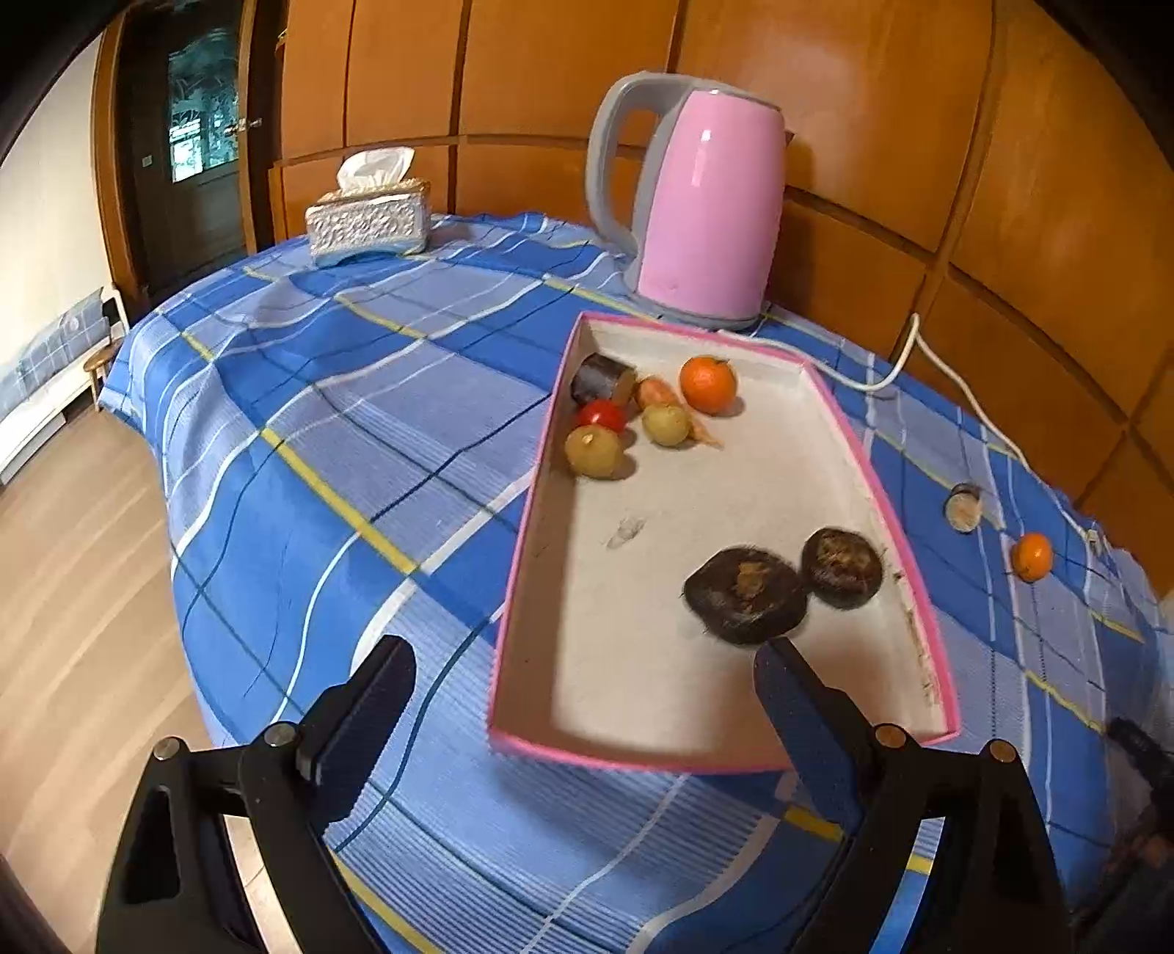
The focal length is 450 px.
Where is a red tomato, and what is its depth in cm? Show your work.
Pixel: (600, 416)
Edges: (579, 410), (626, 419)
Apparent size = √((626 - 579)² + (419 - 410)²) = 48 px
Actual size ≈ 2.6 cm
Depth = focal length × actual size / apparent size = 450 × 2.6 / 48 = 24.4 cm
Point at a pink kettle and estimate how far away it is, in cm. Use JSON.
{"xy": [704, 213], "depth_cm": 31.7}
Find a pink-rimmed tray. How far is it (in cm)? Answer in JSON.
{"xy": [783, 459], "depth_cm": 27.0}
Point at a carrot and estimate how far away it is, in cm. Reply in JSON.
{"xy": [656, 392], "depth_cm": 26.6}
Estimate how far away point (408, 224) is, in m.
0.479
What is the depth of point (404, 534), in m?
0.198
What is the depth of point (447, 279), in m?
0.434
